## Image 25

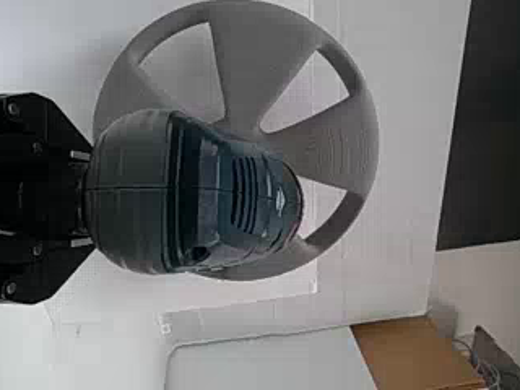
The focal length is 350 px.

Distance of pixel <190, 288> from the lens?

About 1.6 feet from the camera.

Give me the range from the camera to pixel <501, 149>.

Approximately 4.0 feet.

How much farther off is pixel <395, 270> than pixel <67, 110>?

Around 2.8 feet deeper.

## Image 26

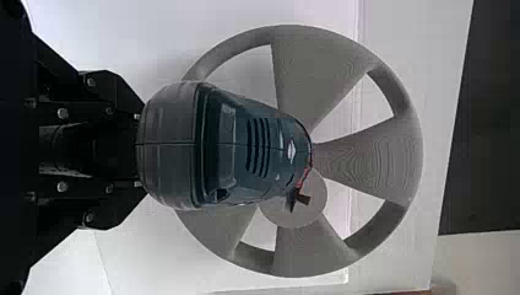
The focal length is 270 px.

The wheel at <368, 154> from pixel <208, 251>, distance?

~0.9 feet

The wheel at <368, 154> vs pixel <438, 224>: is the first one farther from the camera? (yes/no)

No

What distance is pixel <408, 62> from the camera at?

It's roughly 2.9 feet from the lens.

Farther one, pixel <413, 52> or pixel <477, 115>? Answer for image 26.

Pixel <477, 115>.

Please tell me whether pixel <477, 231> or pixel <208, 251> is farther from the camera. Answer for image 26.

Pixel <477, 231>.

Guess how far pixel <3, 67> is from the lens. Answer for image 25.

1.2 feet, roughly.

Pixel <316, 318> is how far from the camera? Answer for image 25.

Close to 4.2 feet.

